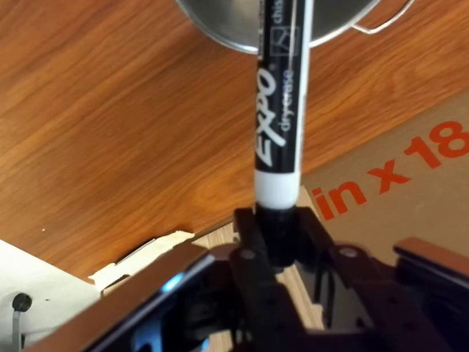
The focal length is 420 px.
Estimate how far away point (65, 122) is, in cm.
25.9
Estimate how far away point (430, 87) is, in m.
0.279
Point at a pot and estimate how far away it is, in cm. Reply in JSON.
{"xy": [223, 15], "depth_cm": 18.2}
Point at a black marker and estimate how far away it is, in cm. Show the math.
Position in the image: (280, 101)
Opposite edges: (256, 122), (304, 125)
Span in pixels = sqrt((304 - 256)^2 + (125 - 122)^2) = 48 px
Actual span ≈ 1.6 cm
Depth = focal length * actual span / span in pixels = 420 * 1.6 / 48 = 14.0 cm
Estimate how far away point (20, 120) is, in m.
0.254
